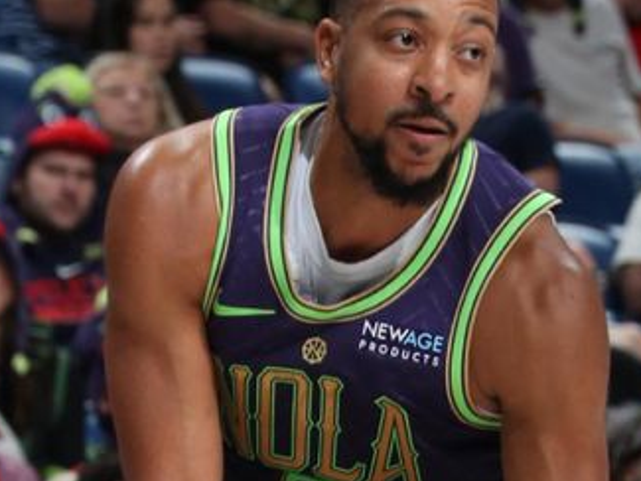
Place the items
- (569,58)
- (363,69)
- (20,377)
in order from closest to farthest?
(363,69)
(20,377)
(569,58)

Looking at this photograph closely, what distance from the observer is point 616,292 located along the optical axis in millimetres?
17115

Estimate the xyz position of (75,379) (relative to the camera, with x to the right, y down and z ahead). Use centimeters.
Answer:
(-60, 34, 1474)

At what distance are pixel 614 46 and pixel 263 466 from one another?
11414mm

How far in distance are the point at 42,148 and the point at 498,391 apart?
26.4 ft

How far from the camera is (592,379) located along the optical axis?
7.72 m

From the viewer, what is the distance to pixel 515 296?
7.73 meters

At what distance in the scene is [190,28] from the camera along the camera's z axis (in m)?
18.0

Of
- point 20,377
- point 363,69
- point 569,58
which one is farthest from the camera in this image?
point 569,58

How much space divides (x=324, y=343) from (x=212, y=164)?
0.33 m

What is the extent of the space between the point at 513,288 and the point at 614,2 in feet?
39.4

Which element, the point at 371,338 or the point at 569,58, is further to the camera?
the point at 569,58

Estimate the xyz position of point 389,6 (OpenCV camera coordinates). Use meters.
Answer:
(0.09, -0.30, 7.62)

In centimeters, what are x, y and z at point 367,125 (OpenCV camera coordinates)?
(6, -15, 769)

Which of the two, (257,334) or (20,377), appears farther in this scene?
(20,377)

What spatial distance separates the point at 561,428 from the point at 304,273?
41cm

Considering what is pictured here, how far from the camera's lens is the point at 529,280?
25.4 ft

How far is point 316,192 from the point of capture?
311 inches

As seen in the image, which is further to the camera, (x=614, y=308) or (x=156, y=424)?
(x=614, y=308)

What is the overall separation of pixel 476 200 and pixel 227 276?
35cm

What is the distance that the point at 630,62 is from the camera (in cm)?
1935

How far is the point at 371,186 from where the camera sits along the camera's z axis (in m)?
7.80

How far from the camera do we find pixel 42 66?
18.1 metres
